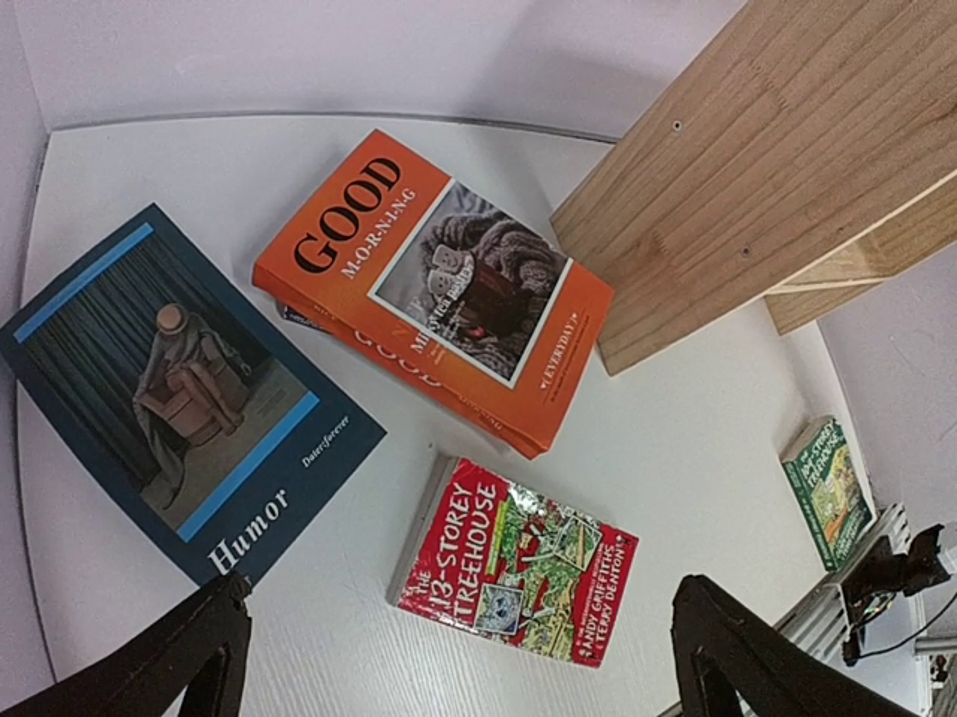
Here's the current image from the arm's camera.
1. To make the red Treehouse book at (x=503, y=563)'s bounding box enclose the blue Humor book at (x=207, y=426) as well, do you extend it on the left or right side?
Left
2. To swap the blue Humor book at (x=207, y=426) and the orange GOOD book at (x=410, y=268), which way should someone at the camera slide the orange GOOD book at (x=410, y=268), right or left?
Left
